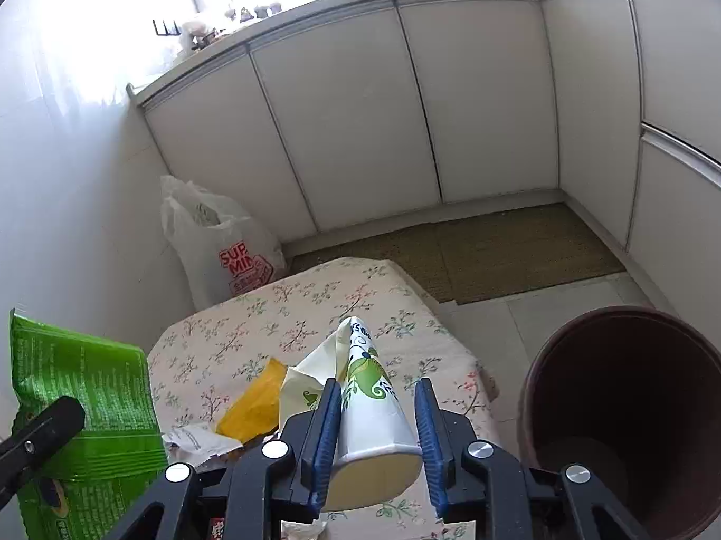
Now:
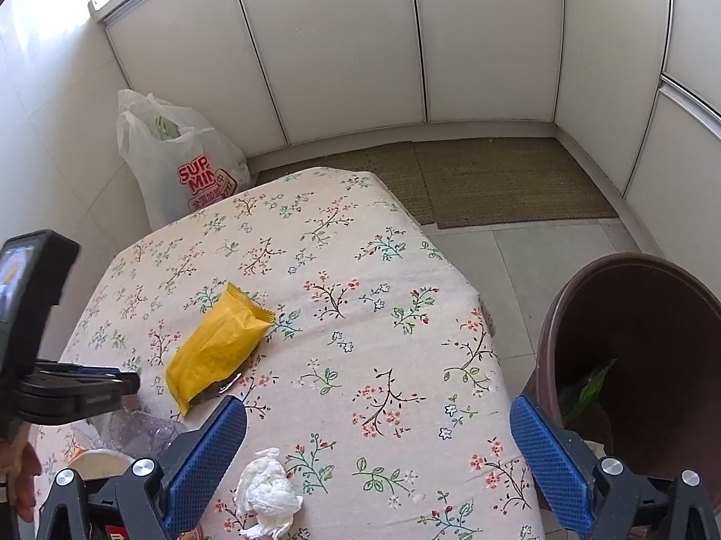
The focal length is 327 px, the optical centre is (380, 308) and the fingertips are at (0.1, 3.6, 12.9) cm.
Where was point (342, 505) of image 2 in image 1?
[358, 528]
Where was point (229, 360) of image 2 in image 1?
[272, 417]
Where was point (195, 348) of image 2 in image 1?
[242, 408]
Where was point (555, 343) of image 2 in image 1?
[531, 394]
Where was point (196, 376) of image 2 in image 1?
[244, 429]
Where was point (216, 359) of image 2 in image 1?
[261, 416]
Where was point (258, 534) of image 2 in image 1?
out of view
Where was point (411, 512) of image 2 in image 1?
[414, 533]
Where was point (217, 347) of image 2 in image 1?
[262, 407]
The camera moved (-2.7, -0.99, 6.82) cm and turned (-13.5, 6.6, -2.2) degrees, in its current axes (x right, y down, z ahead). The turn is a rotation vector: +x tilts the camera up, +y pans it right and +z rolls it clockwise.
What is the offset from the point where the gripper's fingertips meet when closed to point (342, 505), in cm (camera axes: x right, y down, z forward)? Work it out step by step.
Match in image 1: (358, 528)
Lens distortion: too large to triangulate
Depth ≈ 19.7 cm
Right of the camera ≈ -2.6 cm
Down from the camera ≈ 13.7 cm
Offset = (right, down, depth) - fingertips = (-2.6, 13.7, 19.7) - (0.1, 3.6, 12.9) = (-2.7, 10.1, 6.8) cm
Between the fingers? no
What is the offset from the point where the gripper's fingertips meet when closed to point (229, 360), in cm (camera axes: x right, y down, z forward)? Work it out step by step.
Match in image 1: (272, 417)
Lens distortion: too large to triangulate
Depth ≈ 25.7 cm
Right of the camera ≈ -13.0 cm
Down from the camera ≈ 4.5 cm
Offset = (right, down, depth) - fingertips = (-13.0, 4.5, 25.7) - (0.1, 3.6, 12.9) = (-13.1, 0.9, 12.8) cm
Between the fingers? no
